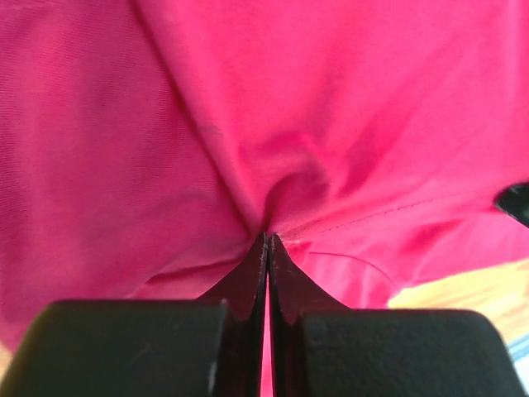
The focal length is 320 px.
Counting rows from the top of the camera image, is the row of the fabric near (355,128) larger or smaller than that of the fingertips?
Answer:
Smaller.
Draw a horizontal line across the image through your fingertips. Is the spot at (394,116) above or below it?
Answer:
Above.
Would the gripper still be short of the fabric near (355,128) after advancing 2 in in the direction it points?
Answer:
No.
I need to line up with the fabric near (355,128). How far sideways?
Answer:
Right: 1.5 in.
